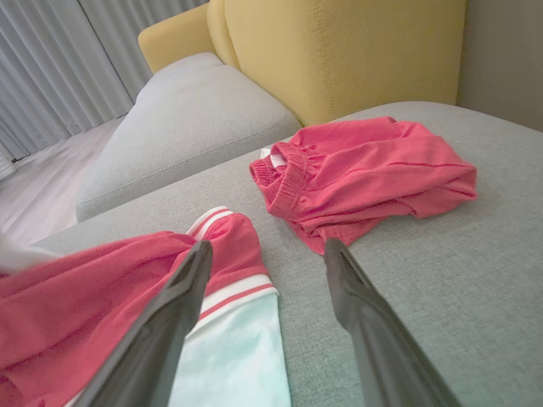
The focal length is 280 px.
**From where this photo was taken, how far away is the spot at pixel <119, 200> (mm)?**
Approx. 597mm

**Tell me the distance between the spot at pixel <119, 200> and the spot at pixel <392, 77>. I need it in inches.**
Approx. 23.9in

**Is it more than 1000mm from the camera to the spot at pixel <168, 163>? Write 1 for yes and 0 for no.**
0

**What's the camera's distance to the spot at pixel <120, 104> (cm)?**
Approx. 340.4cm

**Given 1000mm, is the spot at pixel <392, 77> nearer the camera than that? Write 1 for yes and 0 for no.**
1

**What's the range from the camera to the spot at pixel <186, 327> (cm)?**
Approx. 7.8cm

